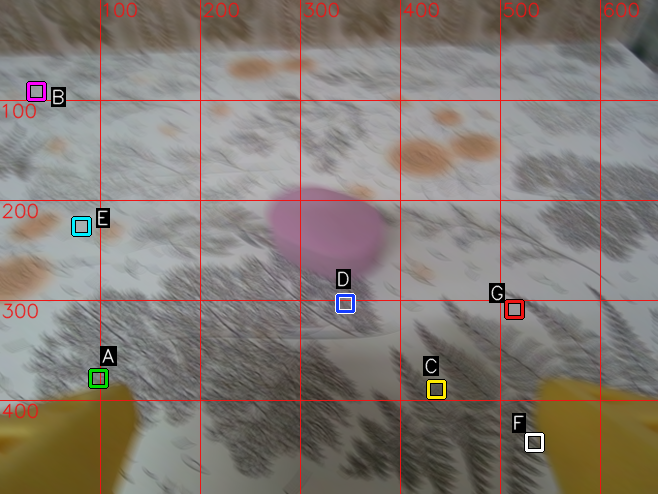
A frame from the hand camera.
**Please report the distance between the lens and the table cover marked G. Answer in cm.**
Approximately 19.0 centimetres.

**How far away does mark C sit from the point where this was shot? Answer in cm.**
Approximately 16.6 centimetres.

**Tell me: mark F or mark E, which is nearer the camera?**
Mark F.

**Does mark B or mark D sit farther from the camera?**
Mark B.

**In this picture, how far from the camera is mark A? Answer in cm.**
Approximately 17.2 centimetres.

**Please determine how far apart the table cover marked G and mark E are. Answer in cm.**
Approximately 23.8 centimetres.

